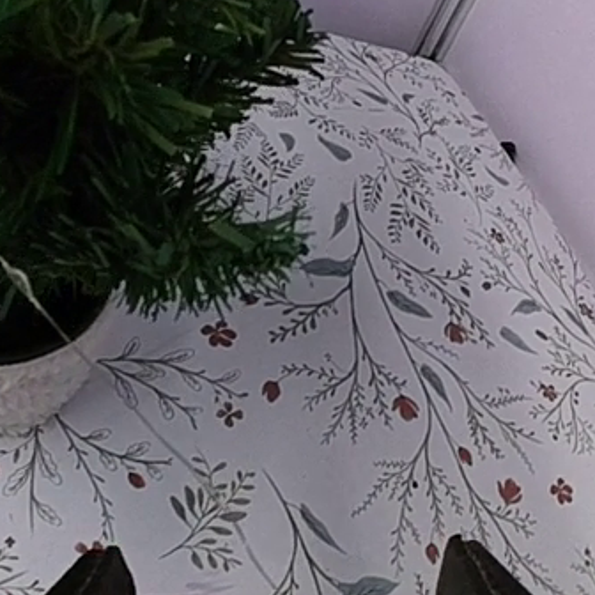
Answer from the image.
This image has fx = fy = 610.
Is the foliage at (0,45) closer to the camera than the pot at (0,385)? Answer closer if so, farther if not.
closer
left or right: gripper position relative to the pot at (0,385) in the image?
right
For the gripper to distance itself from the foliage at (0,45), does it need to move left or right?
right
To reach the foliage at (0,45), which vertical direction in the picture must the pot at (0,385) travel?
up
